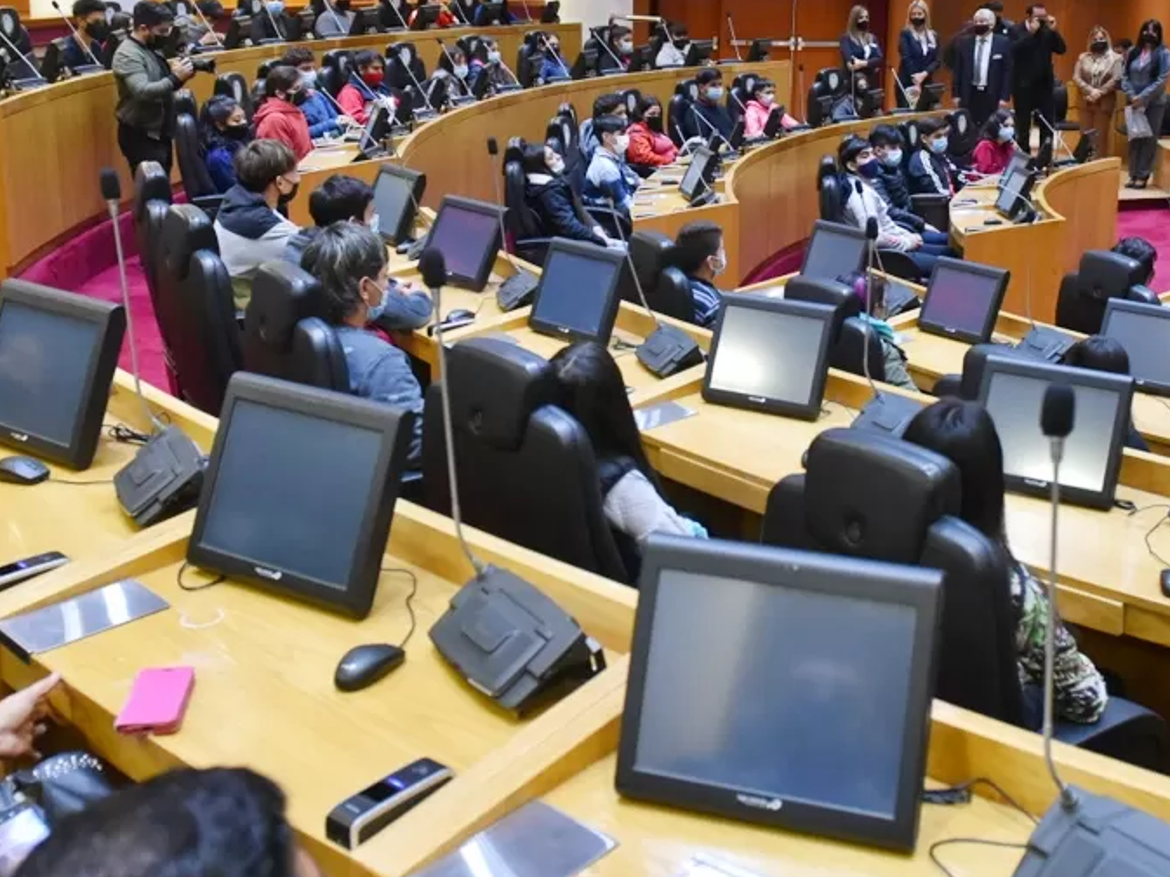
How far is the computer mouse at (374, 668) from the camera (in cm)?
244.1
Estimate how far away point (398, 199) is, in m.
6.809
